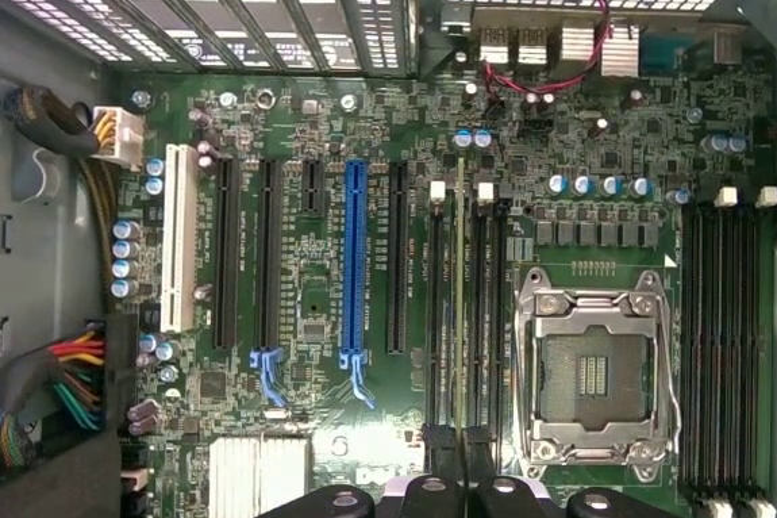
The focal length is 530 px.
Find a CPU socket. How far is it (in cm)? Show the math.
Location: (596, 394)
Opposite edges: (597, 290), (597, 463)
Size in the image = 463 - 290 = 173 px
Physical size ≈ 8.3 cm
Distance = focal length * physical size / size in the image = 530 * 8.3 / 173 = 25.4 cm
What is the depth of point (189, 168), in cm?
24.7
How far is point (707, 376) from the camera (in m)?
0.255
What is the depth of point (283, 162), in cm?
25.8
